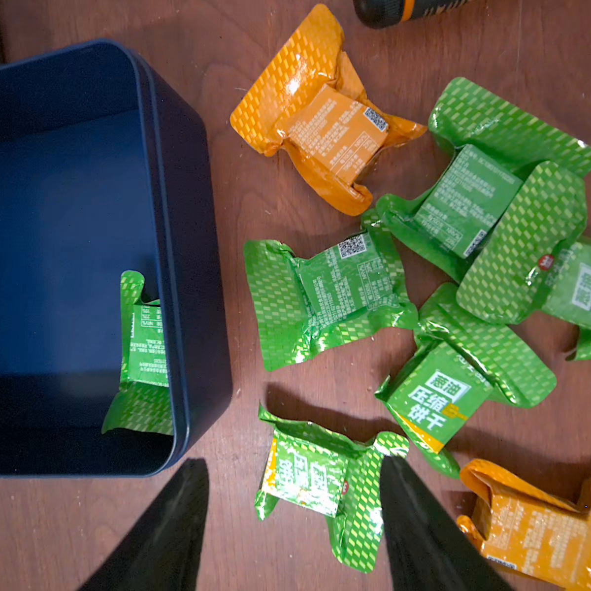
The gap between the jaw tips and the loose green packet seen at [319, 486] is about 9 centimetres.
